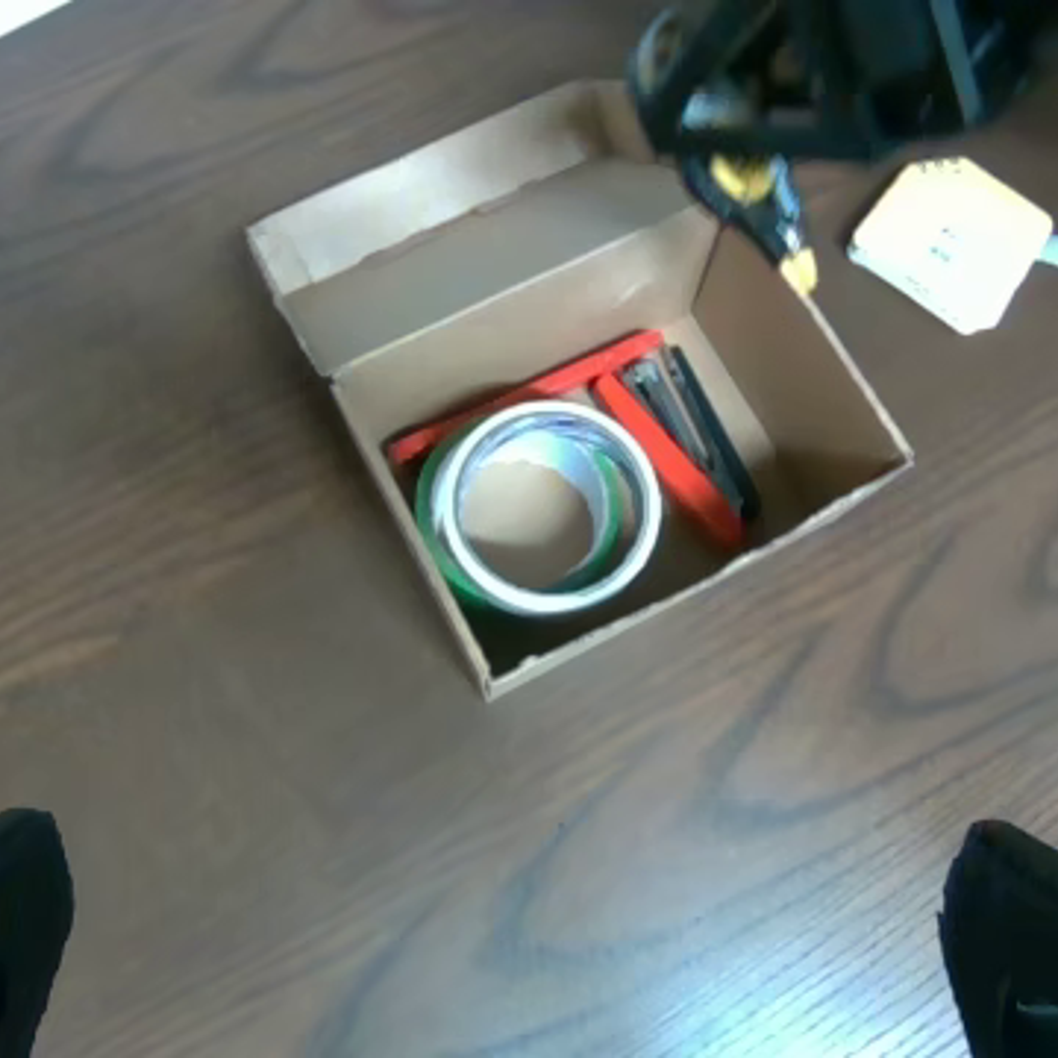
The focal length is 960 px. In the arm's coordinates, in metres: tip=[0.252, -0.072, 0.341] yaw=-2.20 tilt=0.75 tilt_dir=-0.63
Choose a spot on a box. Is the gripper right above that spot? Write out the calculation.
Box: pixel (524, 245)
Where the gripper would land: (497, 830)
Error right in the picture ≈ 0.010 m
Error up in the picture ≈ 0.251 m
Picture right, in the arm's axes = (cos(yaw), sin(yaw)) = (cos(-2.20), sin(-2.20)) = (-0.589, -0.808)
Picture up, in the arm's axes = (-sin(yaw), cos(yaw)) = (0.808, -0.589)
Move = error right × picture right + error up × picture up = 0.010 × (-0.589, -0.808) + 0.251 × (0.808, -0.589) = (0.197, -0.156) m
Goal = tip + move = (0.252, -0.072) + (0.197, -0.156) = (0.449, -0.228) m
Length of the move = √(0.197² + (-0.156)²) = 0.251 m
Lined up (within 0.02 m)? 0.251 ≥ 0.02, so no
